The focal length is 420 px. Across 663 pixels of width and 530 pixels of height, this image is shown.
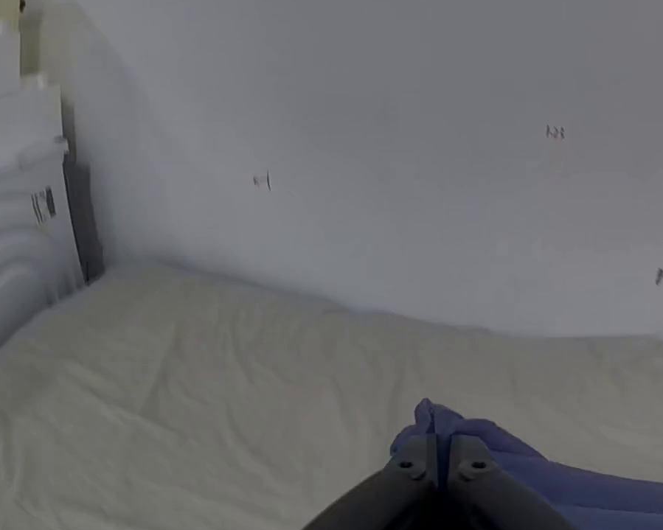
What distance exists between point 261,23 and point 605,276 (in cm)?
99.1

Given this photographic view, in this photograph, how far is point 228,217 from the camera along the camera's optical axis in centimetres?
108.2

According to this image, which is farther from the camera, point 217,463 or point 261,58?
point 261,58

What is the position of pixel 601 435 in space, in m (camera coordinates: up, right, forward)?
(-0.312, 0.457, 0.588)

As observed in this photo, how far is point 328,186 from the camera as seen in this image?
3.148 feet

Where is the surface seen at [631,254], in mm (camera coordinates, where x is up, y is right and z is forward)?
(22, 678, 781)

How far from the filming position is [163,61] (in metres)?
0.969

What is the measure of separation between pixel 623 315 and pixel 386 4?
913mm

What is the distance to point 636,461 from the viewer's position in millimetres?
518

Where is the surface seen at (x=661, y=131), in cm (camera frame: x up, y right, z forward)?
(29.0, 67.5, 65.4)

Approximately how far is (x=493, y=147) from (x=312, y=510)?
0.748m

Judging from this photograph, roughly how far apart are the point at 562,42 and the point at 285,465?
3.001 ft

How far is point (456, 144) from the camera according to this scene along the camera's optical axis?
82.5cm

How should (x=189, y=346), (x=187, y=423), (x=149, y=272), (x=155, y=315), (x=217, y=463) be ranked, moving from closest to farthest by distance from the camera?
(x=217, y=463), (x=187, y=423), (x=189, y=346), (x=155, y=315), (x=149, y=272)

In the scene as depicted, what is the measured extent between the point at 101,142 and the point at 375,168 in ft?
2.794

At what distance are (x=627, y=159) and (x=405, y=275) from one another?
577 mm

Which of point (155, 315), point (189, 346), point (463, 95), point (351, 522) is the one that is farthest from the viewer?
point (155, 315)

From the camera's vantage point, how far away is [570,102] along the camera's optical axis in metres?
0.707

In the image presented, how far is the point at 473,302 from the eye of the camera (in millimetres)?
955

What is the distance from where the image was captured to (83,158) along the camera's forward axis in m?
1.190

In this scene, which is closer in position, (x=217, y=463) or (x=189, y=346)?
(x=217, y=463)

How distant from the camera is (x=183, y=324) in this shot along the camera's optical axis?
35.75 inches

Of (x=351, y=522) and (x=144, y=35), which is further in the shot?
(x=144, y=35)
